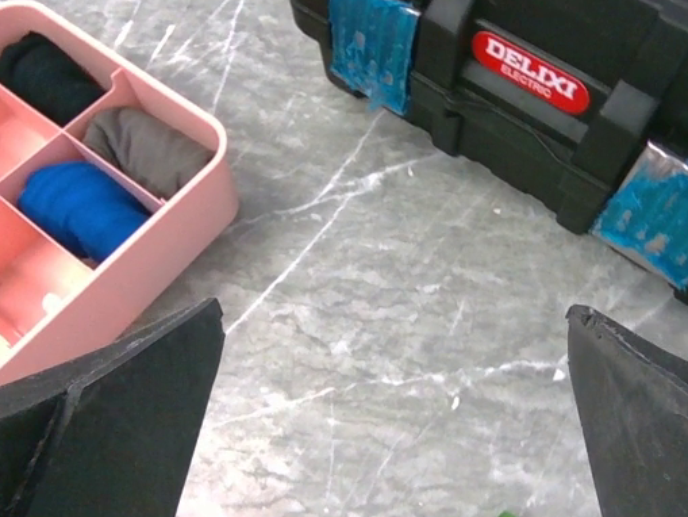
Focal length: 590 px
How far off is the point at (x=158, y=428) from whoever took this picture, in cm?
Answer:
11.9 cm
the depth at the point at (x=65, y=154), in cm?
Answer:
43.8 cm
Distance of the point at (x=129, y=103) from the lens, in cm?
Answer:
45.7 cm
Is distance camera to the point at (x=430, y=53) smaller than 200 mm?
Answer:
nope
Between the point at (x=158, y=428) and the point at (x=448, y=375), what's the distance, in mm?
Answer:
304 mm
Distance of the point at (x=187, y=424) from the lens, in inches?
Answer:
5.3 in
